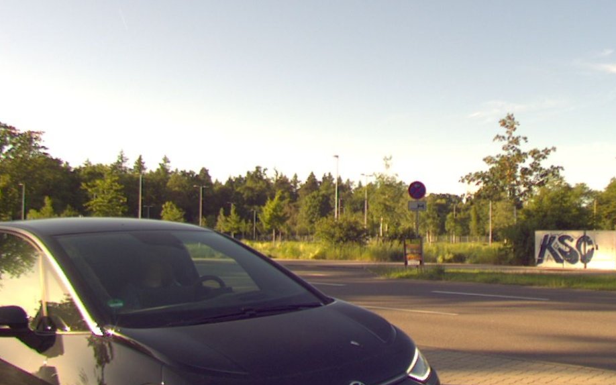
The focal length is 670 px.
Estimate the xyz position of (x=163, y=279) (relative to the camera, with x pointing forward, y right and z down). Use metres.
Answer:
(4.81, -1.02, 0.60)

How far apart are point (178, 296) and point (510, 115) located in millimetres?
25694

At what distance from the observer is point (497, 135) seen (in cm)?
2871

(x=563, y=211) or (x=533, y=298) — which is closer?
(x=533, y=298)

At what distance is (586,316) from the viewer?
1092 cm

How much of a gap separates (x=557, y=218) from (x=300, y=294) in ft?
81.8

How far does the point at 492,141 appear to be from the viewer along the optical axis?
94.8 ft

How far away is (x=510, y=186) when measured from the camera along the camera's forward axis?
2850cm

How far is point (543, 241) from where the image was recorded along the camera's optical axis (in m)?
25.5

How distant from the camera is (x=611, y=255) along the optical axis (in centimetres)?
2365

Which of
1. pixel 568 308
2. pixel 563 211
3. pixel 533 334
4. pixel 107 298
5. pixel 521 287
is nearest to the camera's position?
pixel 107 298

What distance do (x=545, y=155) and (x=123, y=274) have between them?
26.2 m

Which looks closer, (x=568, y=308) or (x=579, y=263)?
(x=568, y=308)

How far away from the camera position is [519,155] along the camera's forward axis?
28649 millimetres

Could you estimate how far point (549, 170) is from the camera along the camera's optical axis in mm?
28319

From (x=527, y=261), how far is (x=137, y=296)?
79.9ft

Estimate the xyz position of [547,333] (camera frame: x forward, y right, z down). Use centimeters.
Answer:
(900, 333, 190)

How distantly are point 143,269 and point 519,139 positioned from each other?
26.3 m

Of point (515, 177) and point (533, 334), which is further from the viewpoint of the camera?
point (515, 177)

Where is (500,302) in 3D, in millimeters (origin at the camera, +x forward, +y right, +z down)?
(13522, 3980, 2207)

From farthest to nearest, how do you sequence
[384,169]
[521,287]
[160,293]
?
[384,169] → [521,287] → [160,293]

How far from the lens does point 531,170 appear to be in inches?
1082

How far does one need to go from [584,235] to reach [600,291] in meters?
8.84
